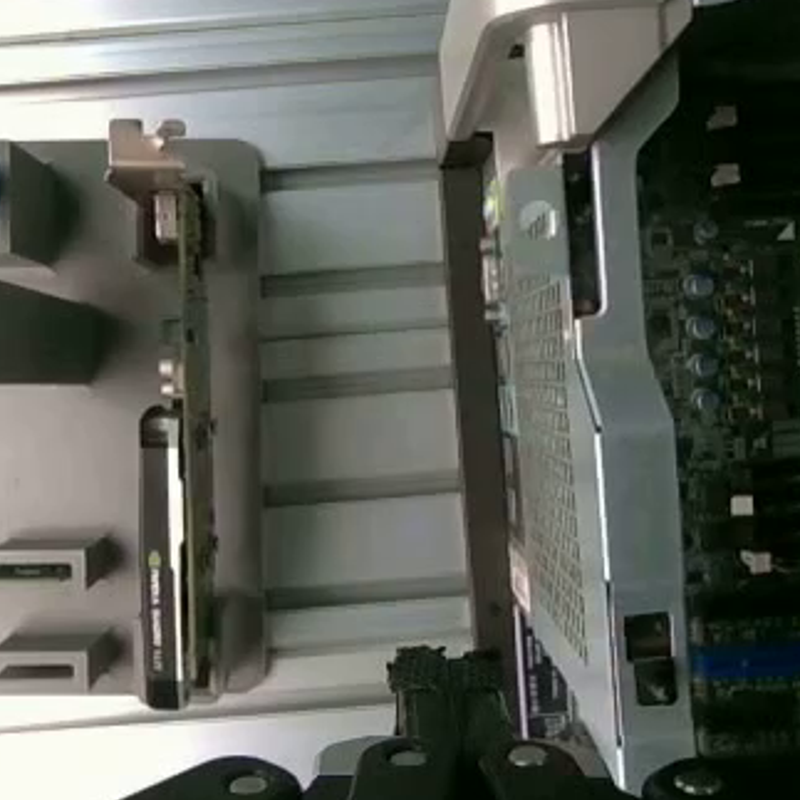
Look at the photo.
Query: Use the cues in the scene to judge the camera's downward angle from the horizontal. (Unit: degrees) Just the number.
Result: 88
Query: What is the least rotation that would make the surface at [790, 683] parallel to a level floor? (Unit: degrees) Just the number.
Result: 8
